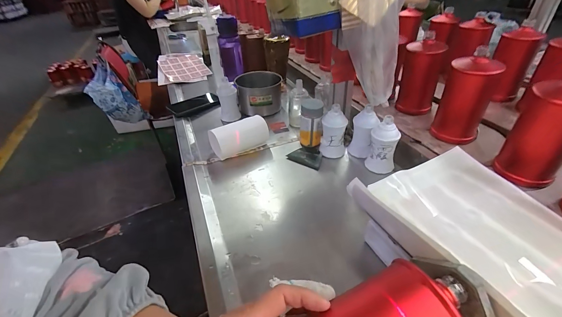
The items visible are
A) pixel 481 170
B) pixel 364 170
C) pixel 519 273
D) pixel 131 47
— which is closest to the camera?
pixel 519 273

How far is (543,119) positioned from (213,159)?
61.4 centimetres

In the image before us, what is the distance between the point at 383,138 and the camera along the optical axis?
20.55 inches

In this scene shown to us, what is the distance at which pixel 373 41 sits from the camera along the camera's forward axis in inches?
17.96

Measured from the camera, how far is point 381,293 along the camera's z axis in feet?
0.765

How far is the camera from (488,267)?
0.333m

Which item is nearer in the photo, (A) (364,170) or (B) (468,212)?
(B) (468,212)

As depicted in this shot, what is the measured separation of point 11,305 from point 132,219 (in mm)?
1126

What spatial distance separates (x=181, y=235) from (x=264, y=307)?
41.13 inches

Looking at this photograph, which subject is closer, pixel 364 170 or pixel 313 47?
pixel 364 170

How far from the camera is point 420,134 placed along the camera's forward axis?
2.014 ft

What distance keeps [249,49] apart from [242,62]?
0.066 m

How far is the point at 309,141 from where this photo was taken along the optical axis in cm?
64.0

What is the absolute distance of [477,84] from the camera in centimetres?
53.2

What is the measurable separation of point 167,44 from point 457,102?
1832 millimetres

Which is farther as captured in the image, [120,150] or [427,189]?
[120,150]

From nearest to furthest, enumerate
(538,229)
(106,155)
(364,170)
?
(538,229) < (364,170) < (106,155)

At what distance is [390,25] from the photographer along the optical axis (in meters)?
0.426

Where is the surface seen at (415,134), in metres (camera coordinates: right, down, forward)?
(0.309, -0.055, 0.609)

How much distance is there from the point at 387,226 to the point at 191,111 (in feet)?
2.110

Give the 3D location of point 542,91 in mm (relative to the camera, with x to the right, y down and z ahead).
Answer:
(424, -108, 427)

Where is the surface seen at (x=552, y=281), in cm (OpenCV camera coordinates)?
(32.1, 14.5, 31.2)

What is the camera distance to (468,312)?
0.822 ft
